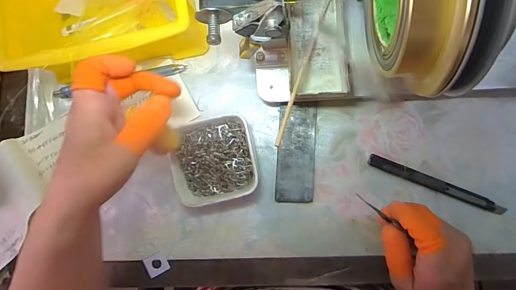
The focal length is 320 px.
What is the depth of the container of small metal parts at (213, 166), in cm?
31.7
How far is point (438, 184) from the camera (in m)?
0.30
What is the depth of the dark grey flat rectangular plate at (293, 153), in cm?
32.5
